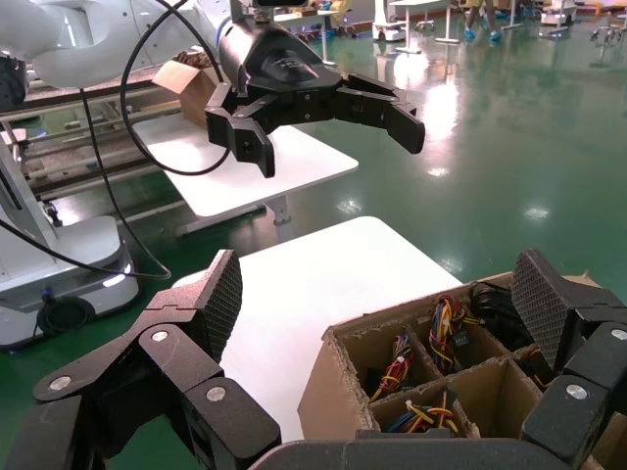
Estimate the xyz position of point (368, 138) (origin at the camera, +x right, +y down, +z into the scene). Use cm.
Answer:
(38.5, -66.2, 292.6)

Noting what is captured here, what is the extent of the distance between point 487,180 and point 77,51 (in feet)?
7.113

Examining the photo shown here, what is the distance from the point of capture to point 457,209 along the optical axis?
2088mm

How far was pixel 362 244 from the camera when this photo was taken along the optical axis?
1.007 meters

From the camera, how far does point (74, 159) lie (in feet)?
5.916

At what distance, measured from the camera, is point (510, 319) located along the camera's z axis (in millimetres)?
457

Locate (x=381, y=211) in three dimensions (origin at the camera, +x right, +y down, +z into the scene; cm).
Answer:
(34.6, -11.5, 213.5)

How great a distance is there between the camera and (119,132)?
2050 mm

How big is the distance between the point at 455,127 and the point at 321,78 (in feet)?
9.432

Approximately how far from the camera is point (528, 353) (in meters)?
0.432

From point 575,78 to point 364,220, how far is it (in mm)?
3624

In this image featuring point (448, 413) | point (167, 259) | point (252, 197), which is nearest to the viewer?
point (448, 413)

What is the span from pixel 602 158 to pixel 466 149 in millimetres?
778

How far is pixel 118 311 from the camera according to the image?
66.20 inches

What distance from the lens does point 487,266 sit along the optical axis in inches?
67.09

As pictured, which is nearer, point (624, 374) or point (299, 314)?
point (624, 374)

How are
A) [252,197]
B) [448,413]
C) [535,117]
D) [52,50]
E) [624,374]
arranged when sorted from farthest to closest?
[535,117] > [252,197] > [52,50] > [448,413] > [624,374]

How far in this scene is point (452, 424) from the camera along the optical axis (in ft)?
1.236

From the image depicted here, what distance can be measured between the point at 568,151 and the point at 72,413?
2.956 metres

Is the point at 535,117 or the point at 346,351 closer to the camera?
the point at 346,351

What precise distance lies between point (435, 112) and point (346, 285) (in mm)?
2696

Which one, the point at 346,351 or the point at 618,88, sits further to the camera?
the point at 618,88

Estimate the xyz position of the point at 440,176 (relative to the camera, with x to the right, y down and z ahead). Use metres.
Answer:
(0.720, -0.330, 2.374)
